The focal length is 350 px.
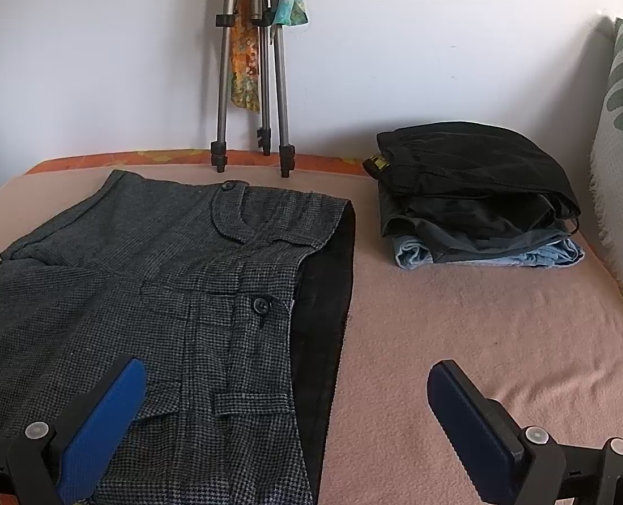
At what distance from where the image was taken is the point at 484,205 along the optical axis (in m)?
0.320

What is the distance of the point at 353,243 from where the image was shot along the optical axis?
0.383m

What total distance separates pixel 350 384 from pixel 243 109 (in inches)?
19.48

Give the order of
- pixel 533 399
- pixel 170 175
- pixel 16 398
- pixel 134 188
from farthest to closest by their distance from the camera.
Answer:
1. pixel 170 175
2. pixel 134 188
3. pixel 533 399
4. pixel 16 398

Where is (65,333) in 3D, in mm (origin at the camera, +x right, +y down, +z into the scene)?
(-208, 70, 236)

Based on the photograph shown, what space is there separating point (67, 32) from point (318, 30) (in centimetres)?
48.4

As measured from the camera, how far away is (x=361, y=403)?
0.769ft

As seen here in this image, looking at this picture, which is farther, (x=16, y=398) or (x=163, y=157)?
(x=163, y=157)

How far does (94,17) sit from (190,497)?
28.18 inches

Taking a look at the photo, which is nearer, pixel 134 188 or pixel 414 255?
pixel 414 255

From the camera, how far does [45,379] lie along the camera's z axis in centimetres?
19.1

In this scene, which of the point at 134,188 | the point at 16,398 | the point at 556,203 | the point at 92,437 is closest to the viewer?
the point at 92,437

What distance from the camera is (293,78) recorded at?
1.750 feet

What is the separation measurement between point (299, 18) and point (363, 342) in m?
0.419

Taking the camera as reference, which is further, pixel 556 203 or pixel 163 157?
pixel 163 157

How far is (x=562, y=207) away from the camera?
0.306 m

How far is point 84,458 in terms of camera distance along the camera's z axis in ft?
0.193

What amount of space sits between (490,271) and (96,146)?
0.743 meters

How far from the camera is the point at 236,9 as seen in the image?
1.302ft

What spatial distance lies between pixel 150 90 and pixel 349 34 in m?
0.369

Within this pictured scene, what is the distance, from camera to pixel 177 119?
58.2cm

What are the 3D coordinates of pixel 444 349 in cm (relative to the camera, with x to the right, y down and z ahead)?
(11.6, 8.3, 27.7)

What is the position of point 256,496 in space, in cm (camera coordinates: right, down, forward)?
(-2.7, 13.3, 15.4)
